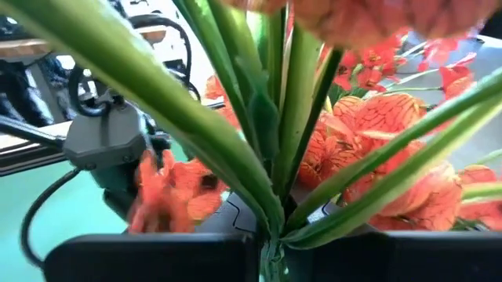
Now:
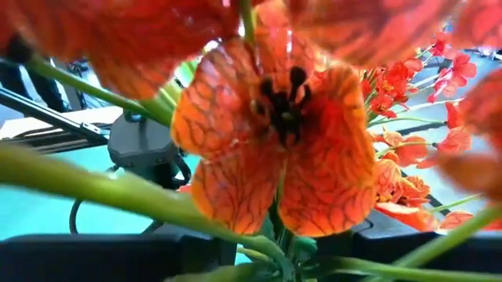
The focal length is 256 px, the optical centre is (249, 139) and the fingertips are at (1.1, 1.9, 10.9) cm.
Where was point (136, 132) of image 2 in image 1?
[97, 128]
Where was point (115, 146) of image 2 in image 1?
[72, 146]
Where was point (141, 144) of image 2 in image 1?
[103, 141]
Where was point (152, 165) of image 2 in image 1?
[118, 164]
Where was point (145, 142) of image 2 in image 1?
[107, 139]
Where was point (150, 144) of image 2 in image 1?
[113, 140]
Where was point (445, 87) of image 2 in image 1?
[436, 52]
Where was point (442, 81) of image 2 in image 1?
[432, 46]
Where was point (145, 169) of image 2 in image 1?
[111, 170]
